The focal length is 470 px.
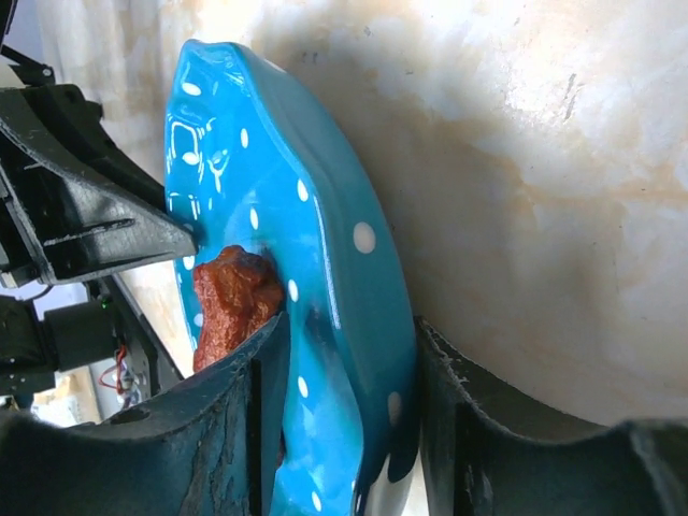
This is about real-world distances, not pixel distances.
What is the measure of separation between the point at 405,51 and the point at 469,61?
2.3 centimetres

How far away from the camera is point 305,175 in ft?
0.36

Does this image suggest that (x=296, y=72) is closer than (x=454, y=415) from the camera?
No

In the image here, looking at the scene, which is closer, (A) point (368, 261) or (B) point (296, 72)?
(A) point (368, 261)

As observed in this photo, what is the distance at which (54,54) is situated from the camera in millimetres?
508

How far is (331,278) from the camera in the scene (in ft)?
0.34

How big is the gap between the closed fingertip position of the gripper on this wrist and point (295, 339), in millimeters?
23

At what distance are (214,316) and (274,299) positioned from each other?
0.86 inches

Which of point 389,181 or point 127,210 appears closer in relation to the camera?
point 389,181

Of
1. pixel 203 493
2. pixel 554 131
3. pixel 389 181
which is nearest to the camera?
pixel 203 493

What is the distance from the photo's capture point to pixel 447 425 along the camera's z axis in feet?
0.24

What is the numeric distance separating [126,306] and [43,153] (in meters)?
0.27

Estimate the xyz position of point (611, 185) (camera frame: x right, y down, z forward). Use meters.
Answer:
(0.057, -0.015, 0.096)

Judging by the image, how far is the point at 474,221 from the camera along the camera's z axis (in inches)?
4.93

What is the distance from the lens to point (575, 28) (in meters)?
0.10

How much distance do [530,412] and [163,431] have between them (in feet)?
0.18

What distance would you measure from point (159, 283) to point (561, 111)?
1.123 ft

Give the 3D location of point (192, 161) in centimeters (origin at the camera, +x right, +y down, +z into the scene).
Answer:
(-6.8, -4.4, 21.4)

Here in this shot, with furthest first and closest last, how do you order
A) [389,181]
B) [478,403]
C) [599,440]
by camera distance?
[389,181]
[478,403]
[599,440]

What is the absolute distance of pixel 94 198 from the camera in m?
0.24

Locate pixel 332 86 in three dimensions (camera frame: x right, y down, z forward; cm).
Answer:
(-0.4, -5.9, 16.1)

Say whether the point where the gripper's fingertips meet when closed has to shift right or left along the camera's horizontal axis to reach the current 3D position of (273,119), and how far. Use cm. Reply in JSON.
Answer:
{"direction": "left", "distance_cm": 1.9}

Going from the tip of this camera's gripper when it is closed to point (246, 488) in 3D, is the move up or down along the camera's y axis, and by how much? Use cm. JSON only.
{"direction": "down", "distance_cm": 1.8}

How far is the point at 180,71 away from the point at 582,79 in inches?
5.57

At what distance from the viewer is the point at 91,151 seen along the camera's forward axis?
25.2 centimetres

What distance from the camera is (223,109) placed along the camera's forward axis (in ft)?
0.59

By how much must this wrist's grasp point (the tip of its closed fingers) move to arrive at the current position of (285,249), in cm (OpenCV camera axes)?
(-2.2, -2.4, 1.6)
